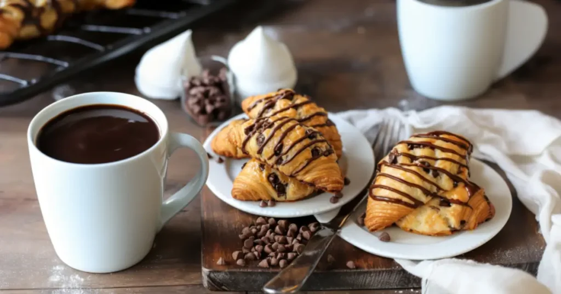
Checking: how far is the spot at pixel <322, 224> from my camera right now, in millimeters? 640 millimeters
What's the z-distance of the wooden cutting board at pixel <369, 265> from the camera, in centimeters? 60.8 centimeters
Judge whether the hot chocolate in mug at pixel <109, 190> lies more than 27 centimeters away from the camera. yes
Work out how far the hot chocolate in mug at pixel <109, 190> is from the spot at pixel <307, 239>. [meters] 0.143 meters
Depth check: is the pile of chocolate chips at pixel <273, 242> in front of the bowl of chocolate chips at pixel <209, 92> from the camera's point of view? yes
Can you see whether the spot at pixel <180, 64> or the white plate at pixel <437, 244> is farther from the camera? the spot at pixel <180, 64>
